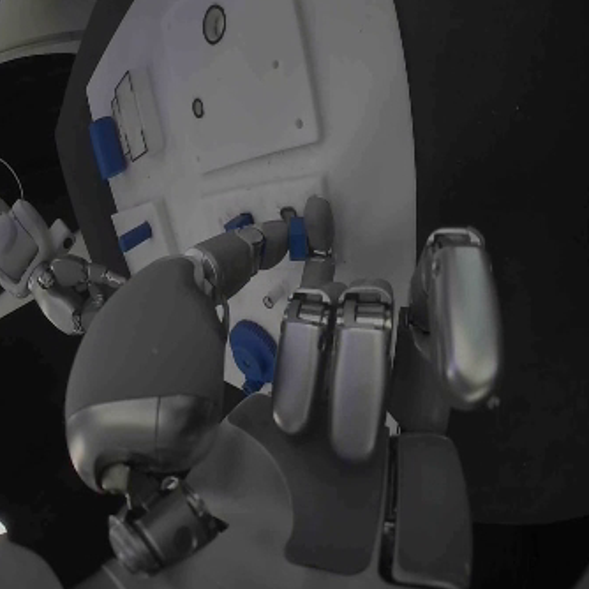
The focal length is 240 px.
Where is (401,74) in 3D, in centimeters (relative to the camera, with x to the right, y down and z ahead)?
(5.6, -8.4, 9.3)

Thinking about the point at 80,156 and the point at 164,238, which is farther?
the point at 80,156

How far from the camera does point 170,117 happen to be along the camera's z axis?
0.560 feet

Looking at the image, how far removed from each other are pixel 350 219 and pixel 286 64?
0.081m

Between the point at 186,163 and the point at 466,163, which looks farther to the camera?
the point at 186,163

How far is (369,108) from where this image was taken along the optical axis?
4.24 inches

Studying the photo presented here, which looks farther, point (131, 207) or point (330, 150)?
point (131, 207)

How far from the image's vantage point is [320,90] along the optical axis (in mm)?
114

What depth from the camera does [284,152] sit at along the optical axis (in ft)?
0.463

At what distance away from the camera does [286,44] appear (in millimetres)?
101

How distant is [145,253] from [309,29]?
274 millimetres

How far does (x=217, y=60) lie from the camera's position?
12.1 centimetres

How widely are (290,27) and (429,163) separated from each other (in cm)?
9.4

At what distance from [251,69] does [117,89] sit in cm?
16.5

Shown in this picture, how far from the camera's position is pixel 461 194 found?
109mm

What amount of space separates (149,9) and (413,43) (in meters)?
0.221

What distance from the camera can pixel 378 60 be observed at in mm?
94

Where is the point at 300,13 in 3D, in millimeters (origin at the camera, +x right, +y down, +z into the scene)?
(8, -120, 94)

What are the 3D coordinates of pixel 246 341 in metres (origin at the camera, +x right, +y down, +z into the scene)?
(-0.047, 0.037, 0.232)

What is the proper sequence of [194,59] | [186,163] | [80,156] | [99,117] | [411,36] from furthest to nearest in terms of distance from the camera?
[80,156] > [99,117] > [186,163] > [194,59] > [411,36]

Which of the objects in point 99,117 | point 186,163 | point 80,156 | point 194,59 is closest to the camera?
point 194,59

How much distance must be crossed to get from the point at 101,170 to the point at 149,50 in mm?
137

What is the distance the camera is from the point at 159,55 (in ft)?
0.476
